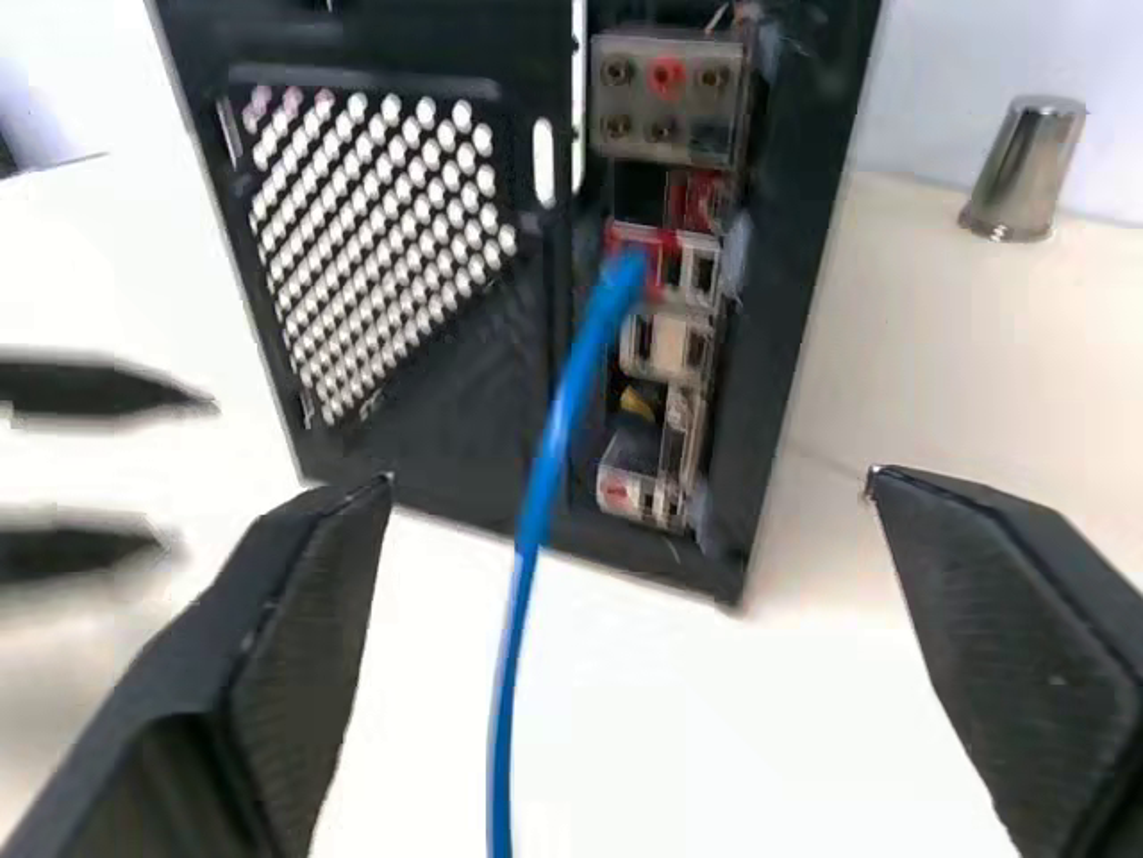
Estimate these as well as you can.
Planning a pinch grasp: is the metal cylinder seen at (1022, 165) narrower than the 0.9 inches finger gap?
Nope
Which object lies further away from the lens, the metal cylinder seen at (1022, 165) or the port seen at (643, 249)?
metal cylinder
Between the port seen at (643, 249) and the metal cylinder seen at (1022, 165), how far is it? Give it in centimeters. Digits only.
39.0
